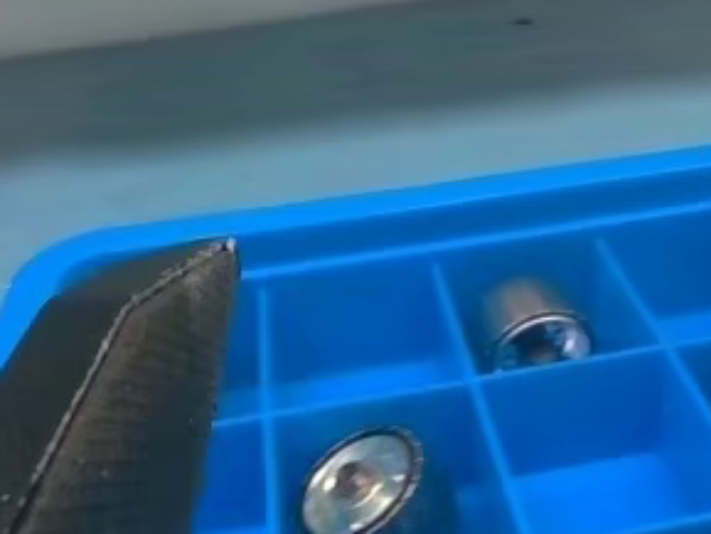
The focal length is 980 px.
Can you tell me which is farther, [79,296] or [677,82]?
[677,82]

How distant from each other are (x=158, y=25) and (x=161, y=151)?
151 mm

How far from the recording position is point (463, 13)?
0.569 metres

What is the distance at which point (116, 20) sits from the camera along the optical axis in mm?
563

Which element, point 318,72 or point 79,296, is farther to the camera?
point 318,72

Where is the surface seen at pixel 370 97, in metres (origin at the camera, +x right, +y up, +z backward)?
(0.008, 0.085, -0.477)

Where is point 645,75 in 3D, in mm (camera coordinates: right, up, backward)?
(148, 98, -471)

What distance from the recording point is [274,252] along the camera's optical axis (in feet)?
0.912

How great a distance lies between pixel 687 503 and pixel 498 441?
54mm

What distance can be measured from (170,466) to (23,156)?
0.400 meters

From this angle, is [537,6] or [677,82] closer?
[677,82]

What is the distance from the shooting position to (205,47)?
55.5 cm

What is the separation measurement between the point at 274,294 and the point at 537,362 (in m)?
0.076

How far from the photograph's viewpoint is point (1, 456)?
0.068 m

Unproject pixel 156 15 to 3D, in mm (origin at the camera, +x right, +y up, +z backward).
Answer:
(-115, 147, -565)

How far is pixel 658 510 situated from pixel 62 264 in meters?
0.169

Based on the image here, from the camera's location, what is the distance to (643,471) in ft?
0.809

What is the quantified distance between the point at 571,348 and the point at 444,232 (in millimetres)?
50

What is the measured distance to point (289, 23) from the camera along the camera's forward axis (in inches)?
22.76

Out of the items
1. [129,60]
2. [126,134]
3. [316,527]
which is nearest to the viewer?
[316,527]

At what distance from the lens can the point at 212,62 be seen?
1.759 feet

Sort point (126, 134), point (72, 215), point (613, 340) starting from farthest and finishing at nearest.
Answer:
1. point (126, 134)
2. point (72, 215)
3. point (613, 340)

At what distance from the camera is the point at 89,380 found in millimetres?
74
